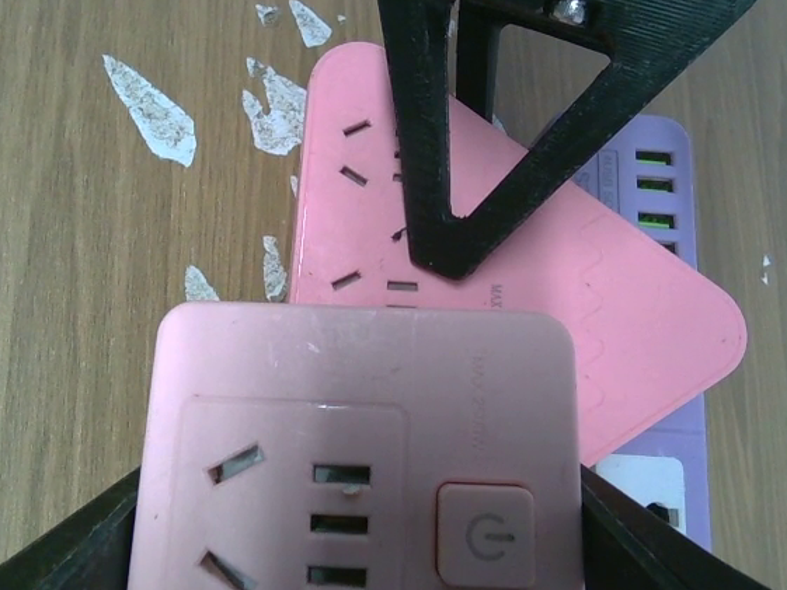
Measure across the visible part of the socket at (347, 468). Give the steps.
Physical size ≈ 5.8 cm
Edge pixels: (142, 468), (578, 468)
Size in pixels = 578 - 142 = 436 px
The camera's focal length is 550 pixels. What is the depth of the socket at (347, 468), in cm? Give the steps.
Depth = focal length · physical size / size in pixels = 550 · 5.8 / 436 = 7.3 cm
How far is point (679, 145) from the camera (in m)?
0.185
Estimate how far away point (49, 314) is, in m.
0.139
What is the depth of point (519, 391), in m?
0.074
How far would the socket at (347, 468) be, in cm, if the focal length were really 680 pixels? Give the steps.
Depth = focal length · physical size / size in pixels = 680 · 5.8 / 436 = 9.0 cm
